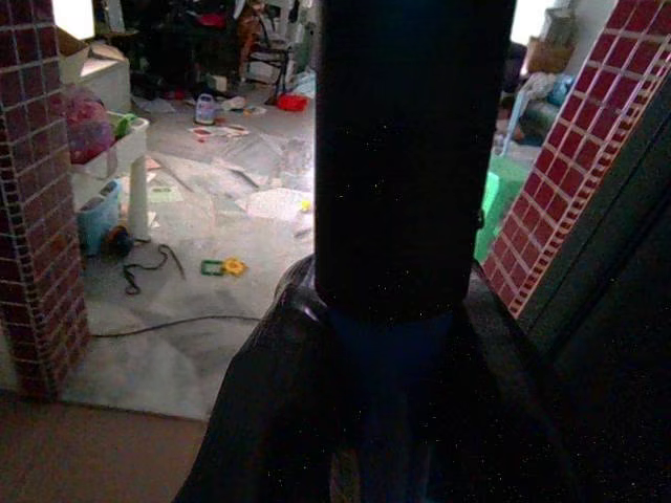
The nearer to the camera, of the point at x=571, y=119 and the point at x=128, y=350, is the point at x=571, y=119.
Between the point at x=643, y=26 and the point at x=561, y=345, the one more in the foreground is the point at x=643, y=26.
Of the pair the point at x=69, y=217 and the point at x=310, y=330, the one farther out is the point at x=69, y=217.
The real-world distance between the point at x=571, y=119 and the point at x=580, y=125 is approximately 0.029 meters.
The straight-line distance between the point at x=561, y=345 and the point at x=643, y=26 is 0.549 meters.
